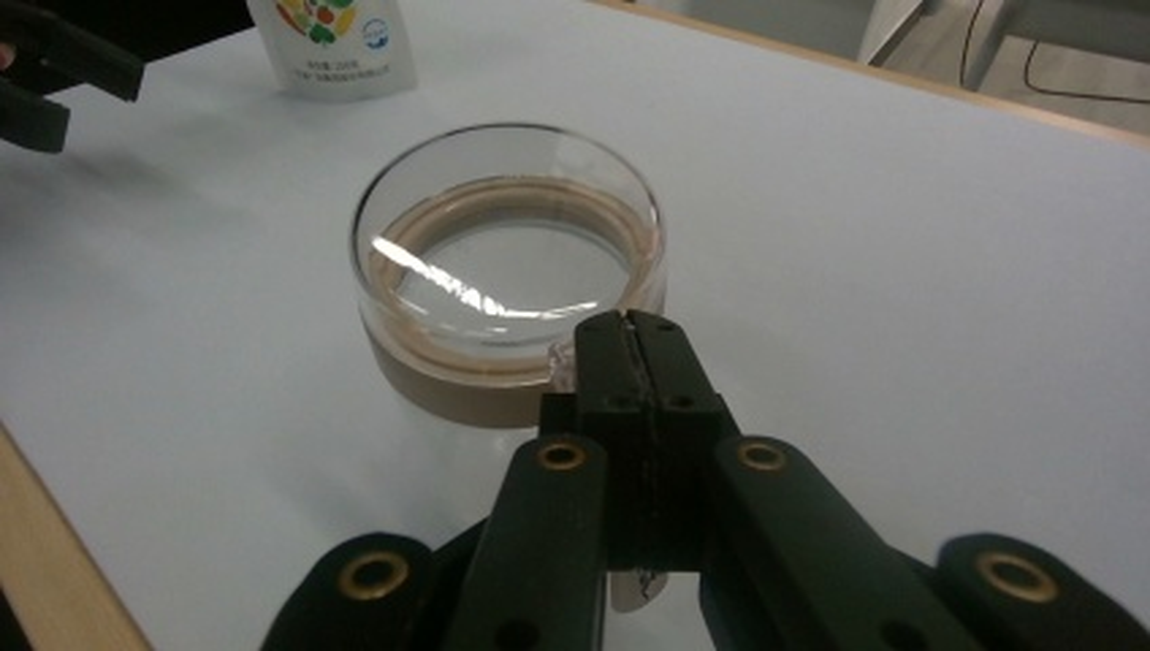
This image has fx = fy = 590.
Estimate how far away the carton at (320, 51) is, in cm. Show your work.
Actual size ≈ 9.4 cm
Edge pixels: (267, 51), (408, 51)
Size in the image = 408 − 267 = 141 px
Distance from the camera = focal length × actual size / size in the image = 590 × 9.4 / 141 = 39.3 cm
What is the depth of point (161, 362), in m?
0.254
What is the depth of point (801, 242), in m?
0.301
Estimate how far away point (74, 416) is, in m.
0.236
